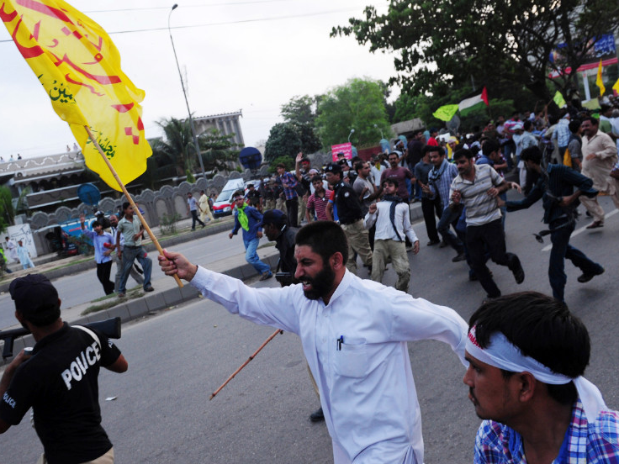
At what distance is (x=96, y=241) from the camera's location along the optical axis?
422 inches

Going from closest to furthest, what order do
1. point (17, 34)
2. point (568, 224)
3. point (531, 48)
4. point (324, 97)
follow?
point (17, 34) < point (568, 224) < point (531, 48) < point (324, 97)

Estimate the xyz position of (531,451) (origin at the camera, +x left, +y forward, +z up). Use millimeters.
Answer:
(-570, 1451, -566)

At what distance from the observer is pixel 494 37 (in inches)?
823

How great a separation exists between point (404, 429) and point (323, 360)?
0.44 meters

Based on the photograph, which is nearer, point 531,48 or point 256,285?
point 256,285

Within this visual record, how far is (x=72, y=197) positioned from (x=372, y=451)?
1923 inches

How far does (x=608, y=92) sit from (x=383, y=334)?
63685 millimetres

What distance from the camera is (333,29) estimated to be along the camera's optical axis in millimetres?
22207

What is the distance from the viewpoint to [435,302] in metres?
6.81

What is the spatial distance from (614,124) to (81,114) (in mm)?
12243

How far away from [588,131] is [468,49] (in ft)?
44.5

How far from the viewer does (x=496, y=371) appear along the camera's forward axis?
1399mm

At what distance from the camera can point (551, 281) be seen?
5.67 meters

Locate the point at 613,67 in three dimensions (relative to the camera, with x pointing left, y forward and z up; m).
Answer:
(-35.24, 65.68, 19.07)

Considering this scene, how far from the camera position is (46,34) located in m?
3.06

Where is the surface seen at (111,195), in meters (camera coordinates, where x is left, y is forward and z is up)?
(17.01, 47.43, 3.14)

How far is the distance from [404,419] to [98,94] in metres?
2.38

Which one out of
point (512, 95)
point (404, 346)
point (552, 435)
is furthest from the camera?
point (512, 95)

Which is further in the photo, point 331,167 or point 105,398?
point 331,167

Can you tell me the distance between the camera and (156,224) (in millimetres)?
32052

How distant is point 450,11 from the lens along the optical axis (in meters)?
20.6

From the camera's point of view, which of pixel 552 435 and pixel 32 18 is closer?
pixel 552 435
